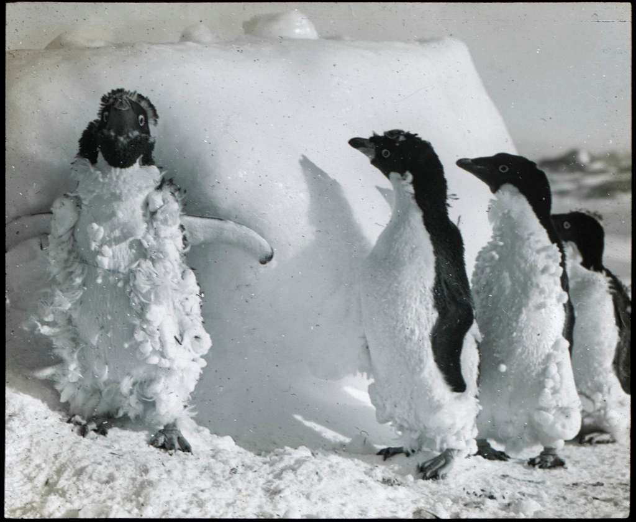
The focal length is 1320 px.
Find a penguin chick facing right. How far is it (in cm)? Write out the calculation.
Location: (420, 311)
Opposite edges: (402, 132), (435, 476)
Size in pixels = sqrt((435 - 402)^2 + (476 - 132)^2) = 346 px
Real size: about 56.0 cm
Depth = focal length * real size / size in pixels = 1320 * 56.0 / 346 = 213.6 cm
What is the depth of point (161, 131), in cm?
215.9
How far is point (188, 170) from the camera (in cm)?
216.2
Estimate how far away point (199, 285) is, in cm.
216.9
